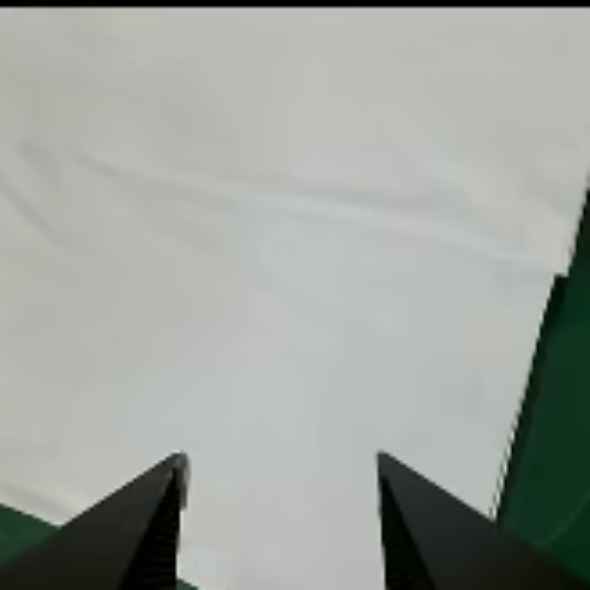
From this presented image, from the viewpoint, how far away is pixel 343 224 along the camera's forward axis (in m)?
0.376

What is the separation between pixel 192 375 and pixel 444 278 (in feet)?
0.440

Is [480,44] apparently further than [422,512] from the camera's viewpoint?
Yes

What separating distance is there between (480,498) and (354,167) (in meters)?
0.157

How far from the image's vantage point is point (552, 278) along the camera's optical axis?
350mm

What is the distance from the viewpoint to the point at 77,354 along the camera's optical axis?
43.4 centimetres

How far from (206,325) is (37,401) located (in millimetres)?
115

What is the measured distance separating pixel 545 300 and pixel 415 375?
0.064 m

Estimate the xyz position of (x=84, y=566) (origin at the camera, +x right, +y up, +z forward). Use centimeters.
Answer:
(-2.9, -3.8, 11.1)

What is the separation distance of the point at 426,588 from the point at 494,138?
246 millimetres

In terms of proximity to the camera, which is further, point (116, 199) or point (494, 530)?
point (116, 199)

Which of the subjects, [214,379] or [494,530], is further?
[214,379]

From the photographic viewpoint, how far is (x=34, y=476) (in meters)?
0.452

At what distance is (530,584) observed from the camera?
4.44 inches

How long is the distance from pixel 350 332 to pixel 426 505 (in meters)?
0.239

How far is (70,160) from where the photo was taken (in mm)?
420

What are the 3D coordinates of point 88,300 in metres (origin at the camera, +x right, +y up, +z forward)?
(-0.108, -0.003, 0.427)

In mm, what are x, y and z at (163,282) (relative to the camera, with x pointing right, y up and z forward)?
(-66, 6, 411)

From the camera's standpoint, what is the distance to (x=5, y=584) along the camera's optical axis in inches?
4.12

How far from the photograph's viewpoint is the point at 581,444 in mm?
353

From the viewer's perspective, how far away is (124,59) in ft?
1.323
